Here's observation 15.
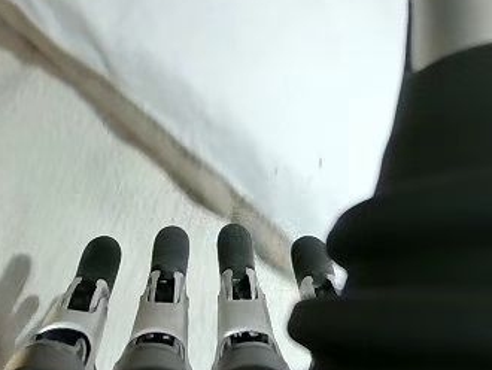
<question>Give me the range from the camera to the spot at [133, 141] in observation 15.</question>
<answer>0.367 m</answer>
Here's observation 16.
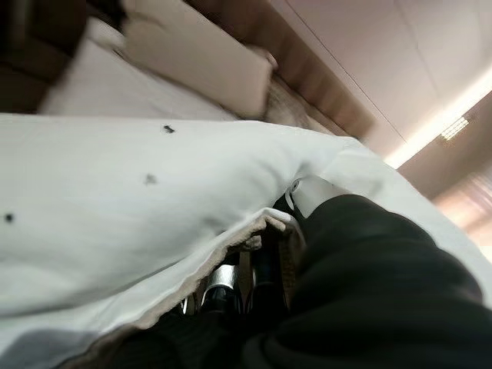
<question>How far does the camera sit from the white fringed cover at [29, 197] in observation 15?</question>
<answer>0.336 m</answer>
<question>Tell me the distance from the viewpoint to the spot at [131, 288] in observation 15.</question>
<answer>0.323 m</answer>
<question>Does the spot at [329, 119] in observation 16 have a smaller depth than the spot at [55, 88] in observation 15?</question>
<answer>no</answer>
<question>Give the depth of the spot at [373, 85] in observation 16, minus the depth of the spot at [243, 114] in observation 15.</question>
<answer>1.164 m</answer>
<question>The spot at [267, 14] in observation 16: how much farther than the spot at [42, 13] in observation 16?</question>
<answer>0.266 m</answer>
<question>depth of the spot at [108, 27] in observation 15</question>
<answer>0.334 m</answer>
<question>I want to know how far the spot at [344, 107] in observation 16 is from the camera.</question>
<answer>1.401 m</answer>
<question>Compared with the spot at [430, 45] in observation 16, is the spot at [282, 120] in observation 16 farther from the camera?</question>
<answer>no</answer>
